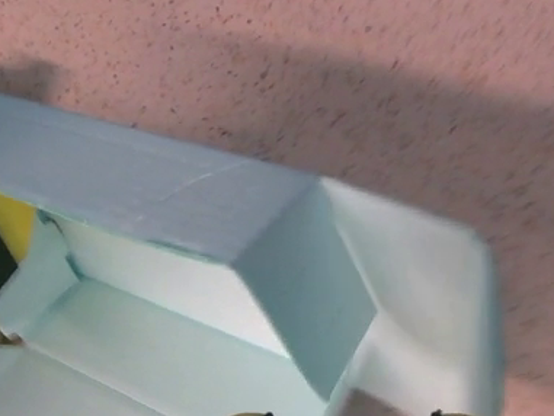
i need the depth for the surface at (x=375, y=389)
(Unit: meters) 0.240 m.
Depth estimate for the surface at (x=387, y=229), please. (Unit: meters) 0.144 m.
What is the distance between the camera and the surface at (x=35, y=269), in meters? 0.283 m.
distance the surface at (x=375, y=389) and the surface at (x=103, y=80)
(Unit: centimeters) 25.4 cm.
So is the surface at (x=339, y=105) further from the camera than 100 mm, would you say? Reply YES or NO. YES.
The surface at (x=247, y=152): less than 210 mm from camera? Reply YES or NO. NO.
